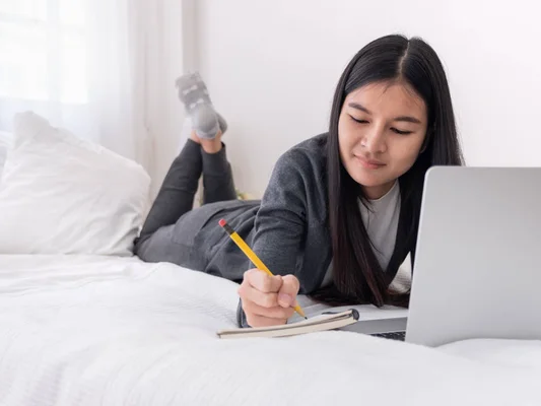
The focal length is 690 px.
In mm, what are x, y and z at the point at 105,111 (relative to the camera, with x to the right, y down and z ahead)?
(-606, -337, 2552)

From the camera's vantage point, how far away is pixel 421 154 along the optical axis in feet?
3.88

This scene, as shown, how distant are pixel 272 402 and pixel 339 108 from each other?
615 mm

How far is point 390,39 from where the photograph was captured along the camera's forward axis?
3.68 feet

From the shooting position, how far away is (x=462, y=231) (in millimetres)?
749

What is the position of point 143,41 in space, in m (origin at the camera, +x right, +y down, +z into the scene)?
(-0.49, -0.63, 2.70)

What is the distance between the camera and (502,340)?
795mm

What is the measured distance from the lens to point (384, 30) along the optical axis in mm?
2193

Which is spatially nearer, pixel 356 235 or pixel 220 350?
pixel 220 350

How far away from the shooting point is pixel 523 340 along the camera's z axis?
2.61 feet

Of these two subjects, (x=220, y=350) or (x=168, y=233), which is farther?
(x=168, y=233)

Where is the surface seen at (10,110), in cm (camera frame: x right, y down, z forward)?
(-84, -30, 226)

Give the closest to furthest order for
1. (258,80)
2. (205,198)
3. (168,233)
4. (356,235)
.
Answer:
1. (356,235)
2. (168,233)
3. (205,198)
4. (258,80)

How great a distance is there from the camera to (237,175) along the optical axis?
110 inches

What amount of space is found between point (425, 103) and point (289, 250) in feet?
1.05

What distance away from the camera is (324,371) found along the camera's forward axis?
66cm

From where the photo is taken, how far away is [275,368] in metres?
0.69

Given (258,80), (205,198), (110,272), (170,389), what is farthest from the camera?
(258,80)

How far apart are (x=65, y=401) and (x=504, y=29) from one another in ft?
5.12

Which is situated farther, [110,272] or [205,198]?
[205,198]

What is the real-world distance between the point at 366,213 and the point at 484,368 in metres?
0.57

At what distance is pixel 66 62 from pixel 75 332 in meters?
1.71

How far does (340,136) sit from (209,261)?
0.59 meters
